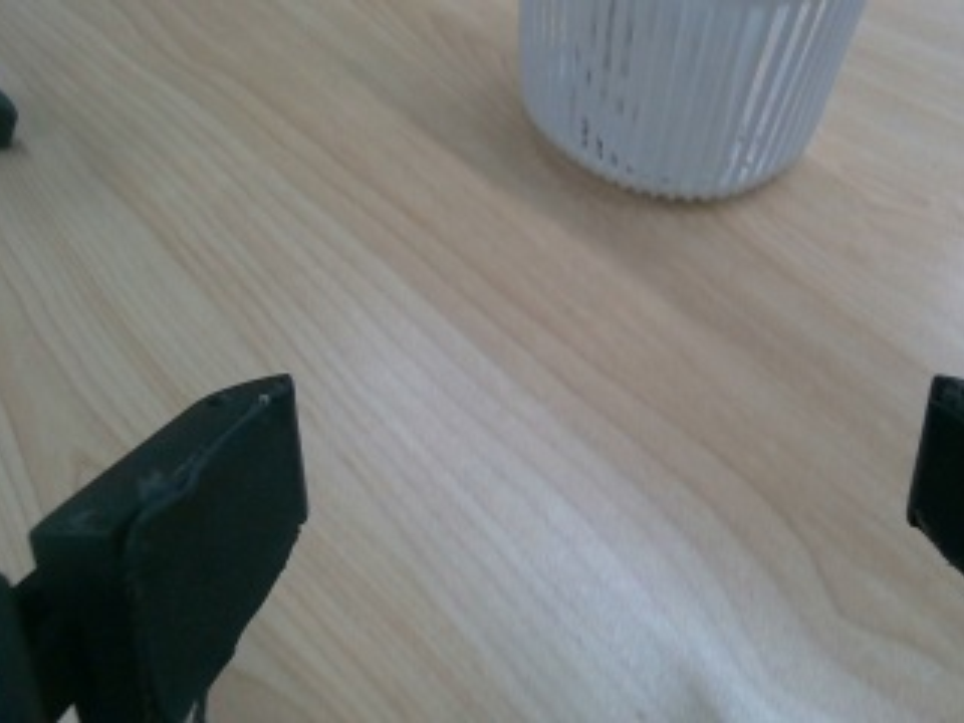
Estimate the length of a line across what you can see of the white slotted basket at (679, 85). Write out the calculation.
Real size ≈ 11.3 cm
Edge pixels: (525, 99), (826, 99)
Size in the image = 826 − 525 = 301 px
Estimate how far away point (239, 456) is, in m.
0.074
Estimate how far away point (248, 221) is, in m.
0.249
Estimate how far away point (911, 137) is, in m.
0.282
